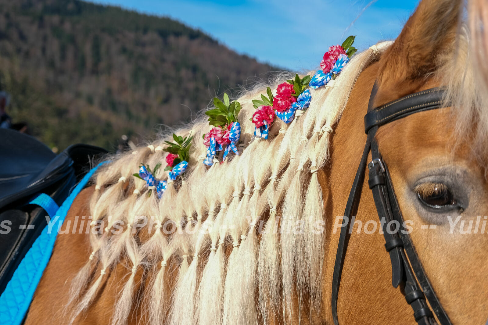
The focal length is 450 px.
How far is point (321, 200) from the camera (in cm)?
65.1
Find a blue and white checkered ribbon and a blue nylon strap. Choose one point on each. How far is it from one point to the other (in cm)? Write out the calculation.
Blue and white checkered ribbon: pixel (233, 139), depth ≈ 74.3 cm
Blue nylon strap: pixel (46, 204), depth ≈ 80.5 cm
Difference in the image plane ≈ 35.8 cm
Depth difference = 80.5 − 74.3 = 6.2 cm
Straight-line distance = √(difference in the image plane² + depth difference²) = √(35.8² + 6.2²) = 36.3 cm
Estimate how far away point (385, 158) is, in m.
0.600
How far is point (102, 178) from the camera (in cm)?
85.9
